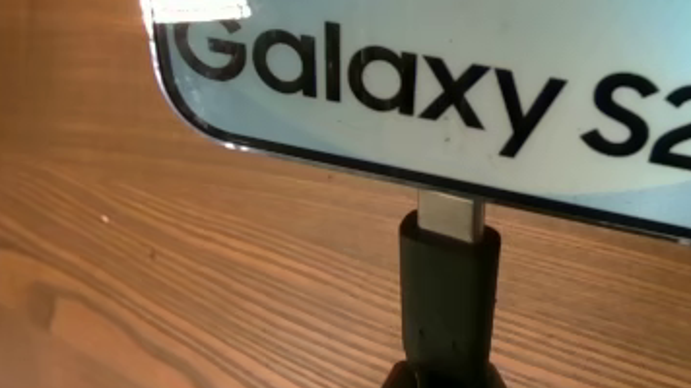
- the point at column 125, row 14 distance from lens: 0.522 meters
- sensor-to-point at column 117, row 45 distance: 0.530 meters
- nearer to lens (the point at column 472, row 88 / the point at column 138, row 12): The point at column 472, row 88
